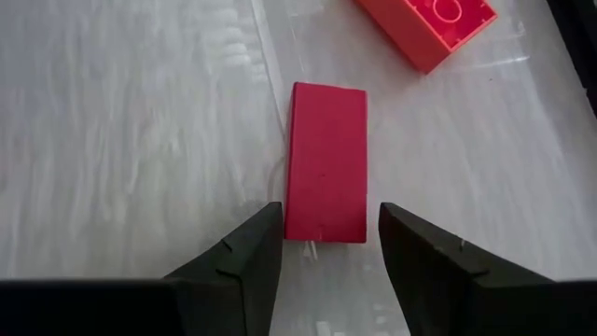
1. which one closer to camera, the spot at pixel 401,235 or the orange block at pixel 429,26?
the spot at pixel 401,235
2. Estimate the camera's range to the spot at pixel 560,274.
13.3 cm
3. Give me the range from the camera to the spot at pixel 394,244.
9.2 cm
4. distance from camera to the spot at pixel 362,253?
12.4 cm
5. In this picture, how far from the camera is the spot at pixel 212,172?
12.4 cm
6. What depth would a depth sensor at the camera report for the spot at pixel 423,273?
7.6 cm
